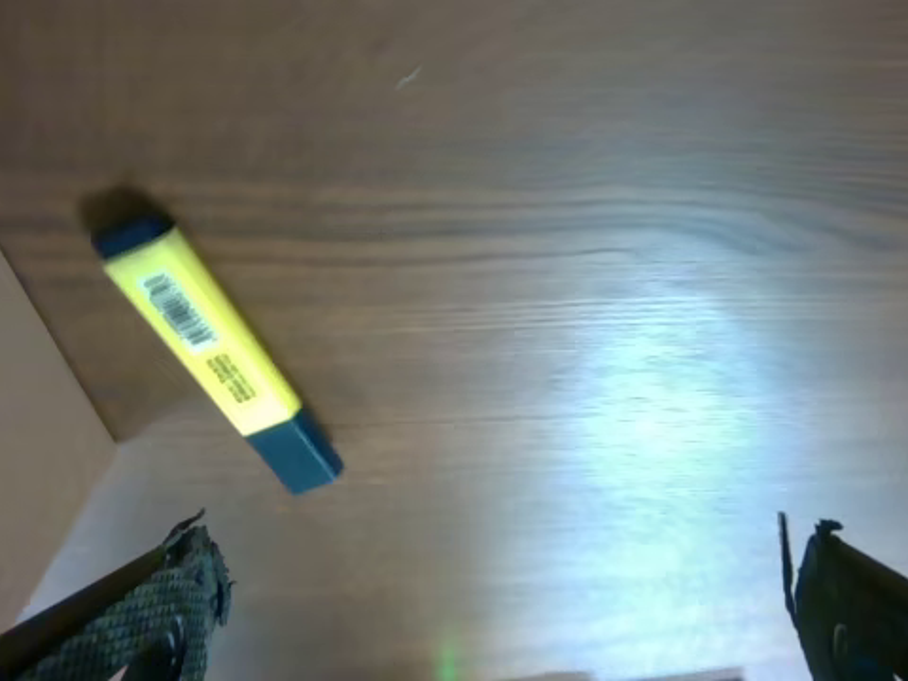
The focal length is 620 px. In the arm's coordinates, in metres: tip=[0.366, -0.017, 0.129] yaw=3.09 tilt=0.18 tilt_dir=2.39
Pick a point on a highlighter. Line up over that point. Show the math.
Highlighter: pixel (156, 267)
Spot straight below the gripper: (454, 233)
Error right in the image: about -0.094 m
Error up in the image: about -0.002 m
Image right, in the arm's axes = (cos(yaw), sin(yaw)) = (cos(3.09), sin(3.09)) = (-0.999, 0.052)
Image up, in the arm's axes = (-sin(yaw), cos(yaw)) = (-0.052, -0.999)
Move = error right * image right + error up * image up = -0.094 * (-0.999, 0.052) + (-0.002) * (-0.052, -0.999) = (0.094, -0.003) m
Goal = tip + move = (0.366, -0.017) + (0.094, -0.003) = (0.460, -0.020) m
Length of the move = sqrt(0.094^2 + (-0.003)^2) = 0.094 m
Lined up before moving (within 0.02 m)? 0.094 >= 0.02, so no
